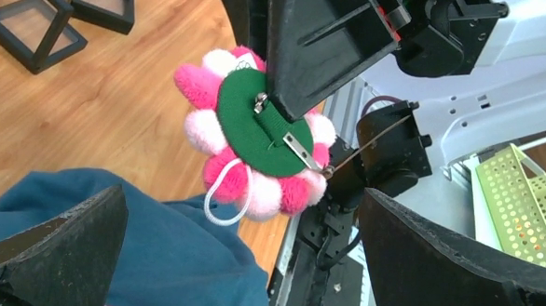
Prompt: fingertips to the garment near (188, 285) under 7 in?
Response: Yep.

